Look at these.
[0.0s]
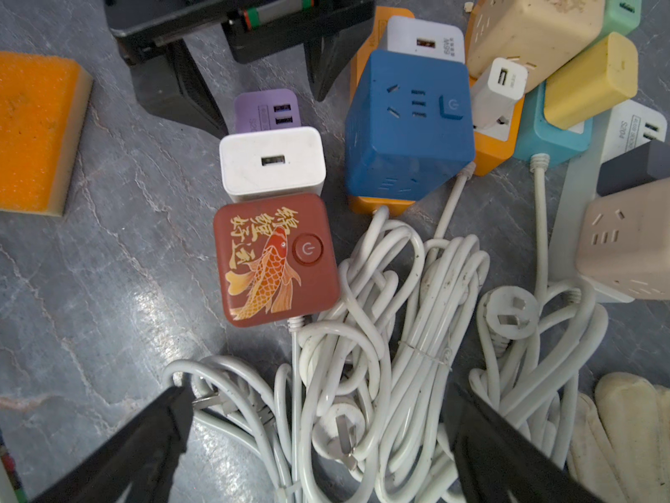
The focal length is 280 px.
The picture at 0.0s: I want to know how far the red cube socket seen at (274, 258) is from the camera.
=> 131 mm
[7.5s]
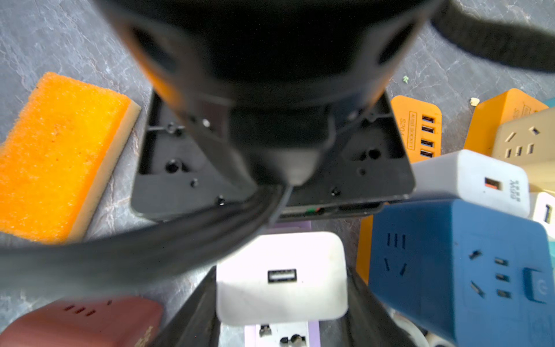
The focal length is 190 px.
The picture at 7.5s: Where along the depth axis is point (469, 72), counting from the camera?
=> 225 mm
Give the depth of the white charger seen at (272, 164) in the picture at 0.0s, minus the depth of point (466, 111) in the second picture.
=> -74 mm
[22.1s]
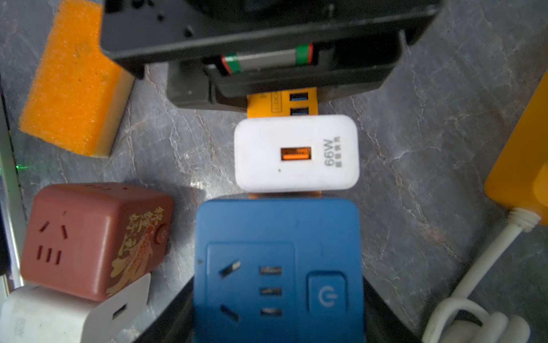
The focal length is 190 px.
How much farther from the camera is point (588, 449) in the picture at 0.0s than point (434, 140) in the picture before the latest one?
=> 49 mm
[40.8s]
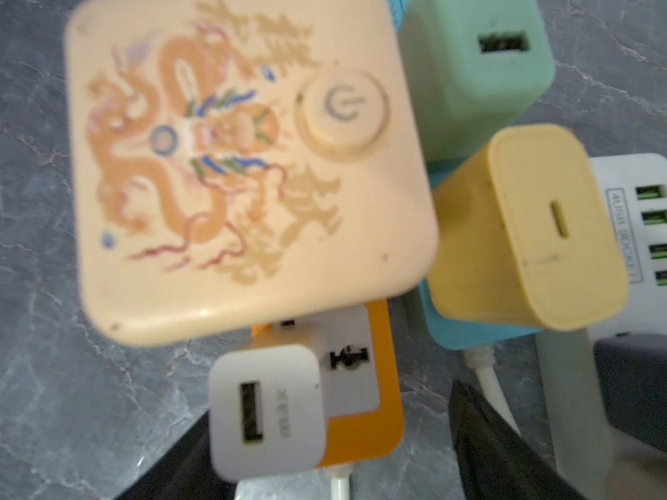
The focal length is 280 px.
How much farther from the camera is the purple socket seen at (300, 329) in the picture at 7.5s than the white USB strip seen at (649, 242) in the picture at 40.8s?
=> 35 mm
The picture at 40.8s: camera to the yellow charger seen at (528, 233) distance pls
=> 58 mm
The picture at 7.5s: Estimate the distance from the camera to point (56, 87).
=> 158 mm
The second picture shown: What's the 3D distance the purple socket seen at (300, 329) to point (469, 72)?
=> 308 mm
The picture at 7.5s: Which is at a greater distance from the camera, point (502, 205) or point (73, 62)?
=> Point (73, 62)
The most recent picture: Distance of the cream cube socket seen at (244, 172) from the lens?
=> 47 mm
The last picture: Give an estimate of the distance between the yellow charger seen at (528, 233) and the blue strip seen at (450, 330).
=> 50 mm
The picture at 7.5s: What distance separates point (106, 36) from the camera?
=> 186 mm
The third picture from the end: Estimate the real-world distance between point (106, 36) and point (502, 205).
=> 332 mm
